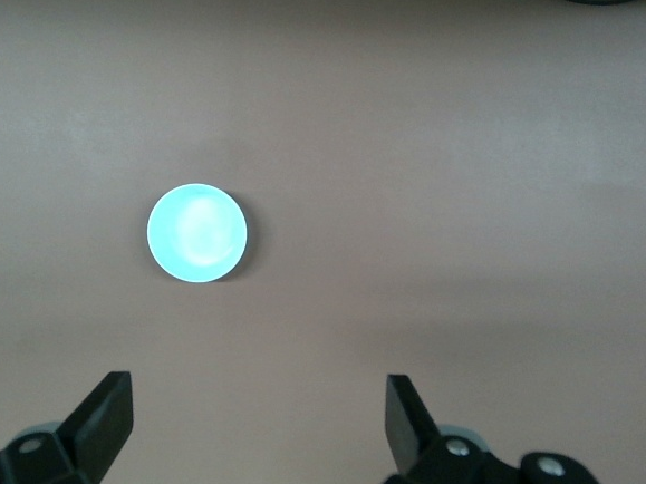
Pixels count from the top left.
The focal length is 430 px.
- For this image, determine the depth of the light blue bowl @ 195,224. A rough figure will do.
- 55cm
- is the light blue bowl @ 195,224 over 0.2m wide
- nope
